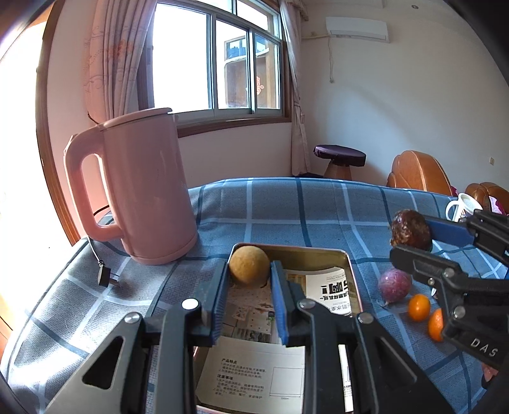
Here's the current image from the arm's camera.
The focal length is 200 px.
If the picture were mirrored vertically, on which side of the stool located at (339, 159) would the pink kettle located at (143, 188) show up, right or left?

Left

If you walked around to the far side and faced the camera, would the pink kettle located at (143, 188) be on your left or right relative to the stool located at (339, 159)?

Right

If a background remover erased everything farther away than the nearer of the tan round fruit located at (249, 263) and the purple-red fruit located at (394, 285), would the tan round fruit located at (249, 263) be erased?

No

